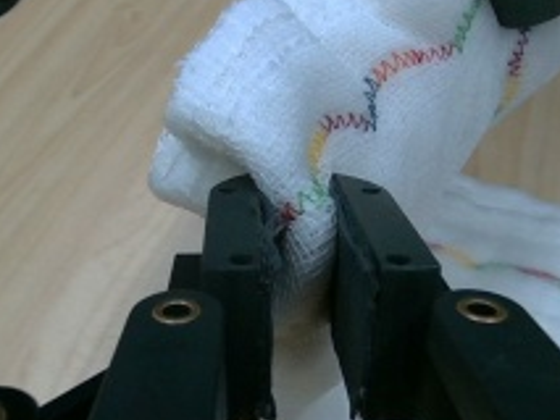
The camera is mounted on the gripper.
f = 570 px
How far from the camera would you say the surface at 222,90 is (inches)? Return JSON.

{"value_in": 3.6}

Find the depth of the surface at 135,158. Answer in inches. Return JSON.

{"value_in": 9.9}

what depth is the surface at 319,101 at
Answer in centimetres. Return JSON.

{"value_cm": 9.9}

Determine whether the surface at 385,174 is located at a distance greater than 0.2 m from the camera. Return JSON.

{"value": false}

